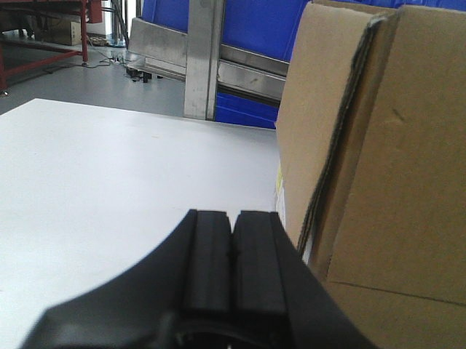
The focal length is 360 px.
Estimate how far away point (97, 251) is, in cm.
36.0
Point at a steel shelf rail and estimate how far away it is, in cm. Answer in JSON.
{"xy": [247, 73], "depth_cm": 71.4}
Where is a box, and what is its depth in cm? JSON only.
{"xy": [378, 161], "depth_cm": 15.8}
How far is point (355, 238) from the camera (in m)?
0.176
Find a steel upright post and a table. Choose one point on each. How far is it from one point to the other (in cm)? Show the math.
Steel upright post: at (203, 58), depth ~ 69.0 cm
Table: at (109, 182), depth ~ 48.1 cm
Difference across the image ~ 25.1 cm
Depth difference = 69.0 - 48.1 = 20.9 cm
Total distance = sqrt(difference across the image**2 + depth difference**2) = sqrt(25.1**2 + 20.9**2) = 32.7 cm
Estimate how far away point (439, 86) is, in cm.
14.2
